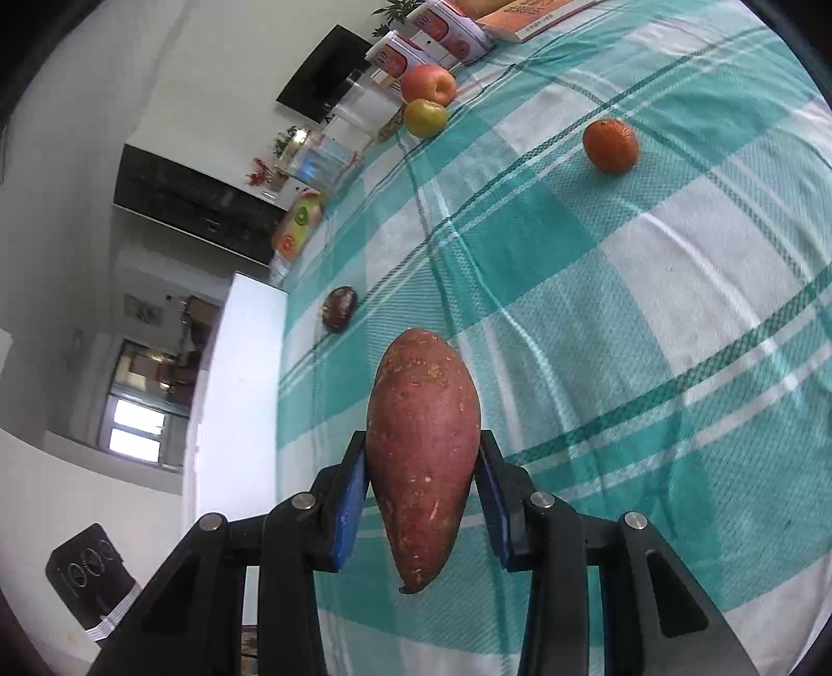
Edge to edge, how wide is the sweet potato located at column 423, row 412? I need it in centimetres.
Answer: 3.5 centimetres.
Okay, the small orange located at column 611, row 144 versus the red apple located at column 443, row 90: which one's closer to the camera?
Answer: The small orange.
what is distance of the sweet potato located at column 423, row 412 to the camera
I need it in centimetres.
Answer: 9.6 centimetres.
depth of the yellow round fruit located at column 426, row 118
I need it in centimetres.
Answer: 27.0 centimetres.
